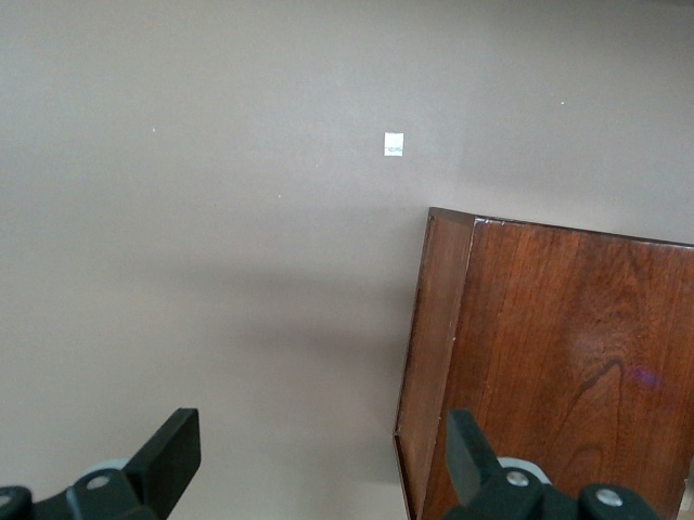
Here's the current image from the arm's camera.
1. Give the depth of the box at [553, 369] relative to the camera. Answer in mm. Roughly is fine.
Maybe 388 mm.
